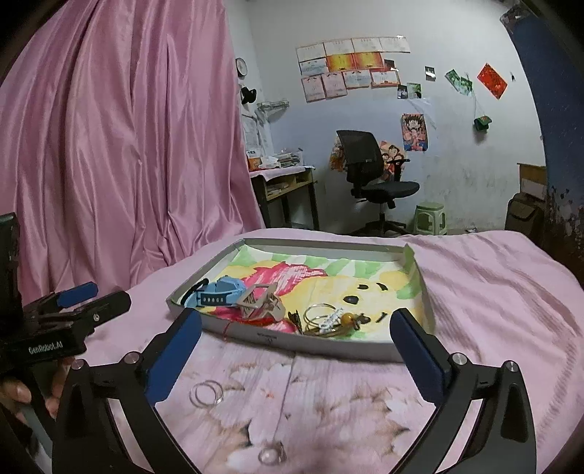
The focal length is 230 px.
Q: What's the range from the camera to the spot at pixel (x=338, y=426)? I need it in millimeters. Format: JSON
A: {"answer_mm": 129}
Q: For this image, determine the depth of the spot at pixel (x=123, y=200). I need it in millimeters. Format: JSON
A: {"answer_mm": 549}
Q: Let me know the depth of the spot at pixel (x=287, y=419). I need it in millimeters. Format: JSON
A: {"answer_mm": 143}
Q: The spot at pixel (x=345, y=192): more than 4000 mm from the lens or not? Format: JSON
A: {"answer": false}
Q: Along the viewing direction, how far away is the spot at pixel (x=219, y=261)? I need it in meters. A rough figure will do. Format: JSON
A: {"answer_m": 0.41}
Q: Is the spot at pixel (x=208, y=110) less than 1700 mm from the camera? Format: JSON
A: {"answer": true}
